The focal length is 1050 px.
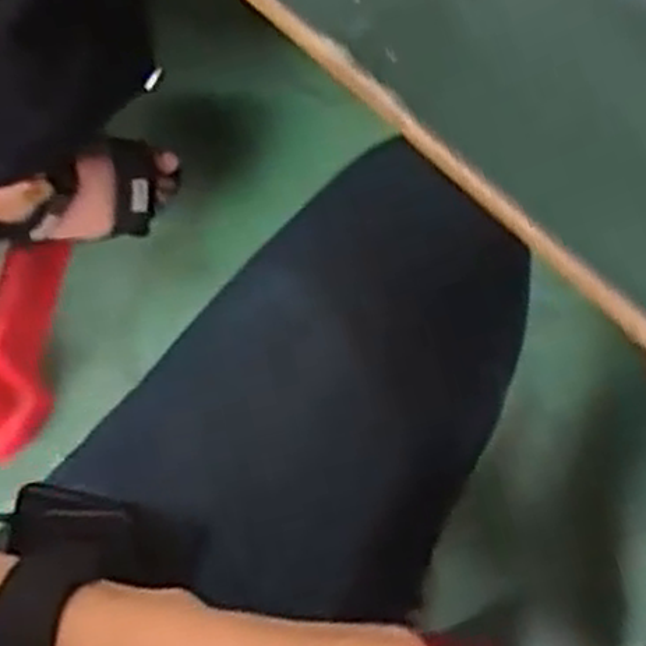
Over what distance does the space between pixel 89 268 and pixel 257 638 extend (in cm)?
83.7

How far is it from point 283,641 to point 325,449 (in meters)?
0.271

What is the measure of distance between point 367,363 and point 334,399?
0.098ft

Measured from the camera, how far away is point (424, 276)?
0.593m

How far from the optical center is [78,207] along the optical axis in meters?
0.967

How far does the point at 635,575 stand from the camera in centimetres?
105.7

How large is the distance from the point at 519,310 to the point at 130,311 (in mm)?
647

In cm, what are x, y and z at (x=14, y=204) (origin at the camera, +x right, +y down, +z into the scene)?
(-26.6, -10.5, 93.8)

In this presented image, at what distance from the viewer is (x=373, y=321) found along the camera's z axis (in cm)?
60.5

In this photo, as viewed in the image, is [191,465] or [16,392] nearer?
[191,465]

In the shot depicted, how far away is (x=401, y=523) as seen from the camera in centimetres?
66.7

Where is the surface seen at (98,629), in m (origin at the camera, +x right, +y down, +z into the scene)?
(-0.071, 0.098, 0.368)

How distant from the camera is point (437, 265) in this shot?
59.0 cm

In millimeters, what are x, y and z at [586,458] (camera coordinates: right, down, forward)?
(271, 137, 1085)

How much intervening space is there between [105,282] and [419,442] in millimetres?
608

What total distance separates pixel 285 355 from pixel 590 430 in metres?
0.569

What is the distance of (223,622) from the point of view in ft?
1.231

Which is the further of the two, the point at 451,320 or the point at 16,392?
the point at 16,392

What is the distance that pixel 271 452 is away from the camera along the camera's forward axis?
63.7cm

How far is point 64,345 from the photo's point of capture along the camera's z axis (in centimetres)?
115.5
